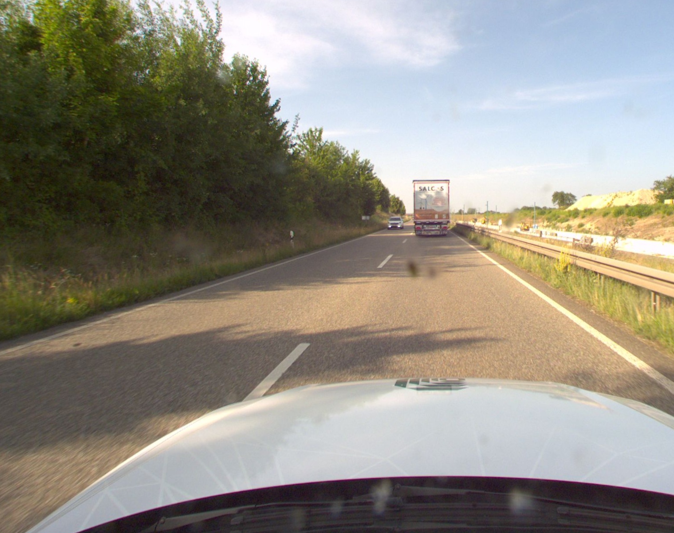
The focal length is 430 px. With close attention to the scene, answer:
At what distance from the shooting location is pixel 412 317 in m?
6.70

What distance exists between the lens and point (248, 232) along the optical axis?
20.9m

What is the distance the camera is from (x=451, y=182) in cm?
2849

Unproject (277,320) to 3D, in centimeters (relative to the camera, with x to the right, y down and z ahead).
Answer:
(-80, 78, 693)

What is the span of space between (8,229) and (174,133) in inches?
245

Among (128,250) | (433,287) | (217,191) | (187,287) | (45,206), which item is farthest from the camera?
(217,191)

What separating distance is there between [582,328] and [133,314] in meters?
7.18

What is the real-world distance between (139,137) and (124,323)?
1163cm

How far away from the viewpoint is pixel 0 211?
12.0m

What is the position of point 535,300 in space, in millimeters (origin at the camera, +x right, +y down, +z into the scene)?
(3616, 628, 7378)

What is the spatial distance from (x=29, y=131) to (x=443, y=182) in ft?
72.2

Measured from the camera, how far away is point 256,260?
15243 mm

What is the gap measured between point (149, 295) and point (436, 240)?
63.1 feet

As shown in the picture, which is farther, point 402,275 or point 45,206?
point 45,206

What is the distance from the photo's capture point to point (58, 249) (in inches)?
490

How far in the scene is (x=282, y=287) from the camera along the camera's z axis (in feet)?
33.9

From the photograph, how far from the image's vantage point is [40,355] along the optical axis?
6086 mm

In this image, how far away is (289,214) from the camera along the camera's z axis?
31.3 metres

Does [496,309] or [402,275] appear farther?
[402,275]

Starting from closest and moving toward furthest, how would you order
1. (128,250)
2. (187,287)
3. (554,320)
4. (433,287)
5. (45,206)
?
(554,320), (433,287), (187,287), (45,206), (128,250)

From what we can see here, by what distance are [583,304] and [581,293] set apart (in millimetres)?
231

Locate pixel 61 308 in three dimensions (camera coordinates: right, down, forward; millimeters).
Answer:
(-4057, 574, 7712)

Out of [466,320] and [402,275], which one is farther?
[402,275]
